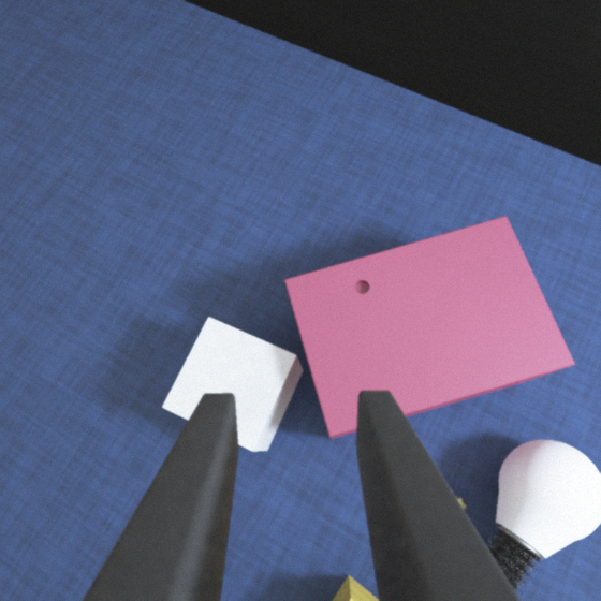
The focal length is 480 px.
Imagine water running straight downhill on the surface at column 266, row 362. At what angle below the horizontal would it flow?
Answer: Approx. 0 degrees.
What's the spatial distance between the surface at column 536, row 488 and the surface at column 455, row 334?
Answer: Approx. 8.4 centimeters.
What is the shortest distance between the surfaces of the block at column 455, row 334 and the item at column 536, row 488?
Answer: Approx. 3.0 centimeters.
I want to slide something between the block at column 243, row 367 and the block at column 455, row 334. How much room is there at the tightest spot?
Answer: Approx. 0.5 centimeters.
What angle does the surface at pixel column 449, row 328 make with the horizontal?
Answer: Approx. 0 degrees.
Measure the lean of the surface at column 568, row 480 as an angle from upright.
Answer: Approx. 76 degrees.
